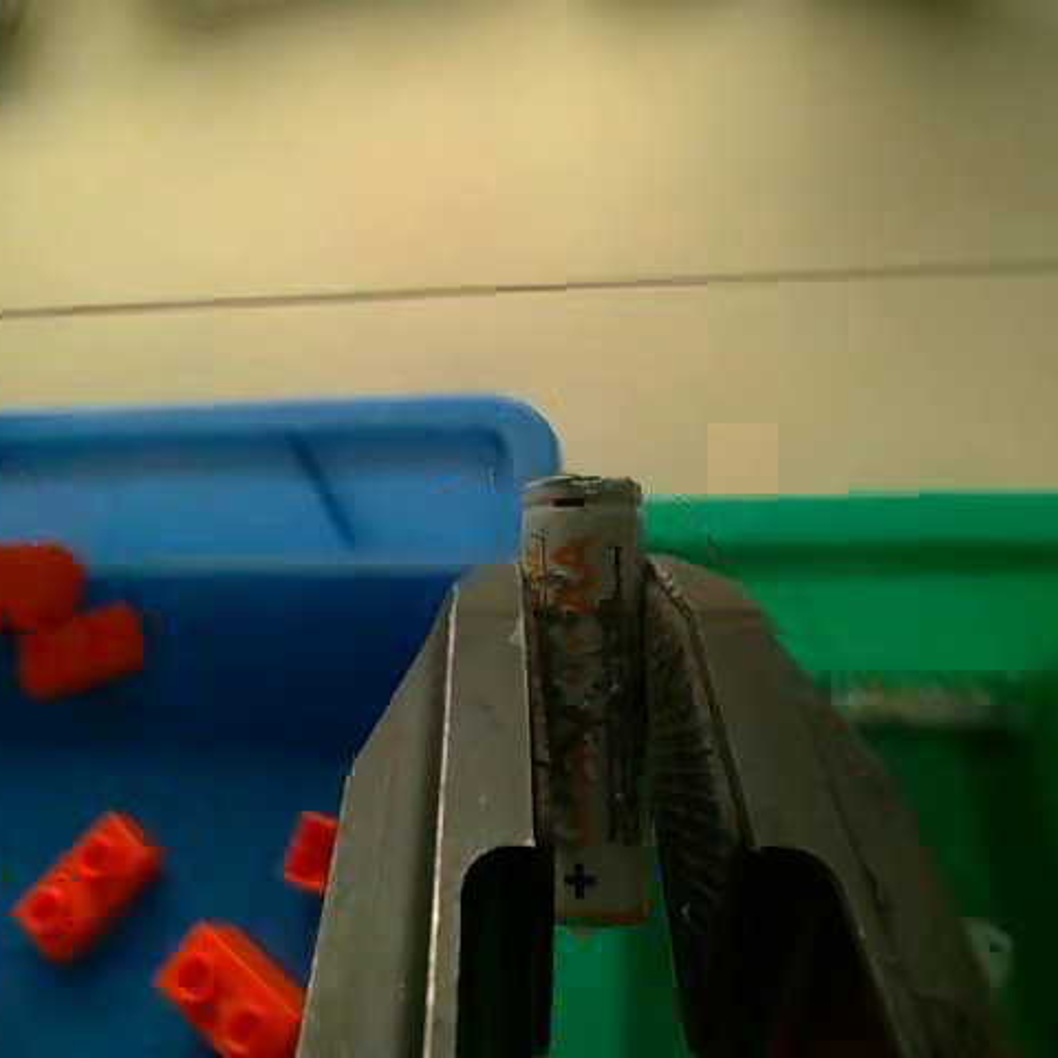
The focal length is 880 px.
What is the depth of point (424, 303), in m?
0.293
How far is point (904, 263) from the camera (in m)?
0.274
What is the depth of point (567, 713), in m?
0.088
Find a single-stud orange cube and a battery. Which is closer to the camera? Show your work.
Single-stud orange cube: pixel (82, 893), depth ≈ 20.2 cm
Battery: pixel (580, 523), depth ≈ 8.9 cm
Compare the depths: 8.9 < 20.2
Answer: battery
